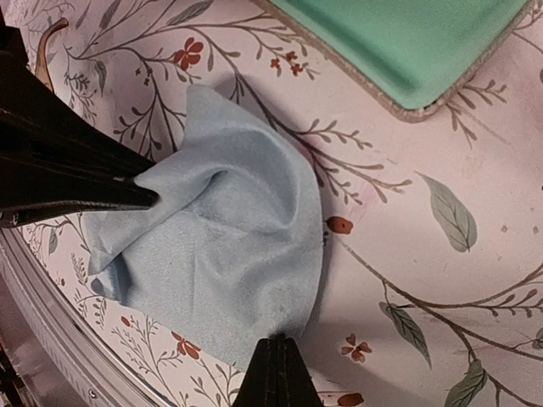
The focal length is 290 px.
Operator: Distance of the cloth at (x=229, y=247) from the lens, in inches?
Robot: 4.0in
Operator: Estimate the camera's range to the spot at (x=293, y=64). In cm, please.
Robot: 9.0cm
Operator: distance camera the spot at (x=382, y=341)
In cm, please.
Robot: 8.5cm
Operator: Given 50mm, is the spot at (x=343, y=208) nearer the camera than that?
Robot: no
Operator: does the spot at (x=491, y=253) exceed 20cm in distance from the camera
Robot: no
